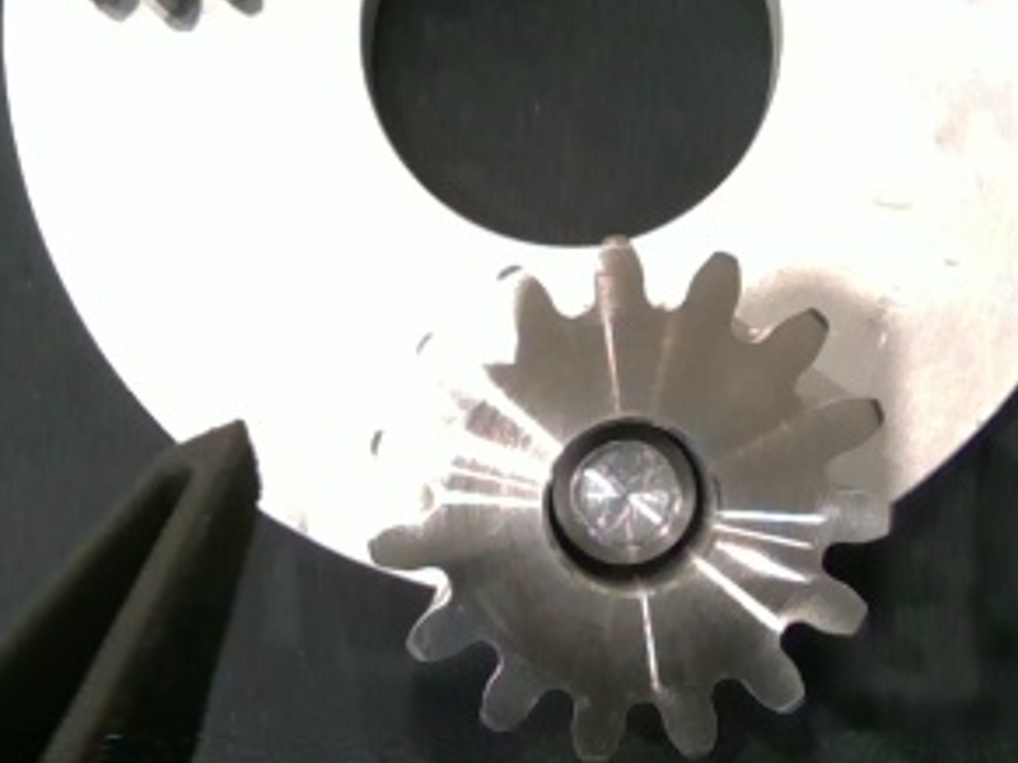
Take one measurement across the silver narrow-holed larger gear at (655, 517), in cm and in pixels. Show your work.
Actual size ≈ 4.3 cm
Edges: (459, 408), (854, 627)
Apparent size = √((854 - 459)² + (627 - 408)²) = 452 px
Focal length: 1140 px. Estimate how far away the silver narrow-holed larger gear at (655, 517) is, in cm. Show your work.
Depth = focal length × actual size / apparent size = 1140 × 4.3 / 452 = 10.8 cm
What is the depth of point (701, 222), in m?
0.135
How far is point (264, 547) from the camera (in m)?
0.145
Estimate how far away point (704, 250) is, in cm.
13.5
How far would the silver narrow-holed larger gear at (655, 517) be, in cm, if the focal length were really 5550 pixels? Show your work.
Depth = focal length × actual size / apparent size = 5550 × 4.3 / 452 = 52.8 cm
